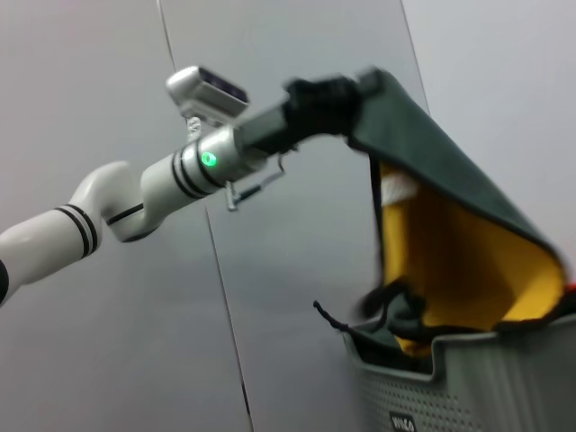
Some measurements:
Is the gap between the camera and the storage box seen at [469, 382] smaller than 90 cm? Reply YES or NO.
YES

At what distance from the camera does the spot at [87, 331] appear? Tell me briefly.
It's about 69.2 cm away.

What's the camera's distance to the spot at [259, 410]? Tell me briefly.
Roughly 74.0 cm.

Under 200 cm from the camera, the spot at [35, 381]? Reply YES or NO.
YES

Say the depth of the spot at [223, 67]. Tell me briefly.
Approximately 80.7 cm.

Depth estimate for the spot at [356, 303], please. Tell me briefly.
Depth: 80.7 cm.

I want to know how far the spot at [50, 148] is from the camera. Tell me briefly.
I'd estimate 71.5 cm.

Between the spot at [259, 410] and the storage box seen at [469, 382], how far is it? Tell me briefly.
Around 38.1 cm, point to point.

